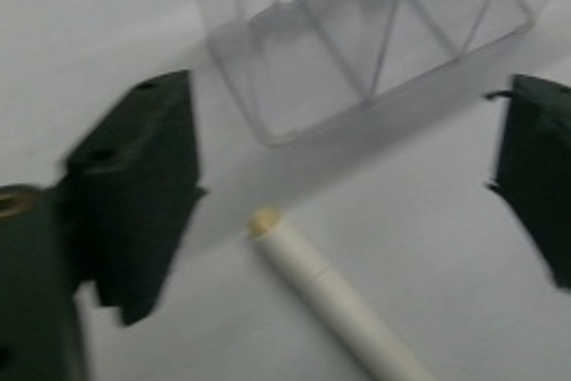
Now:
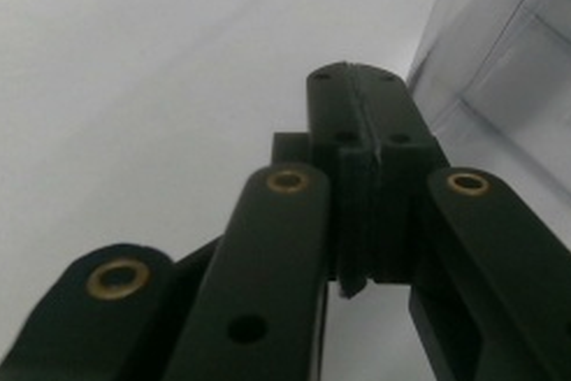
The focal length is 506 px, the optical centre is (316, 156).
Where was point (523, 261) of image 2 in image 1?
on the gripper
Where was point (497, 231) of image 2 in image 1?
on the gripper
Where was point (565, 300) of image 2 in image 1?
on the gripper
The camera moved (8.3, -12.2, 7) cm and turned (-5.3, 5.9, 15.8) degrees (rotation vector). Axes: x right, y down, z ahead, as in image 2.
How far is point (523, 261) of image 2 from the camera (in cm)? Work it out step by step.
Same point in image 1: it moves with the camera, so can't triangulate
Estimated depth ≈ 6.5 cm
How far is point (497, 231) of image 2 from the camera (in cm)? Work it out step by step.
Same point in image 1: it moves with the camera, so can't triangulate
Estimated depth ≈ 7.0 cm
